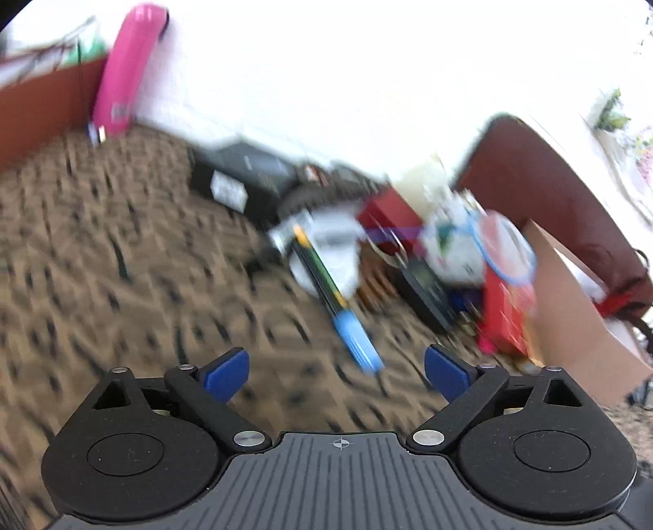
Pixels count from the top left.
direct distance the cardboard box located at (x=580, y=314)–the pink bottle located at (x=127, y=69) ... 67.5 cm
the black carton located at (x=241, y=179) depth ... 27.6 cm
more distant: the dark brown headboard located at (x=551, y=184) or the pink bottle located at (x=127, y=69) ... the dark brown headboard
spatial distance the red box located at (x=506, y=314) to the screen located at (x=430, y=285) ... 8.6 cm
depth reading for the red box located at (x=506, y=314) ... 26.8 cm
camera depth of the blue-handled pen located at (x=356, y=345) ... 22.6 cm
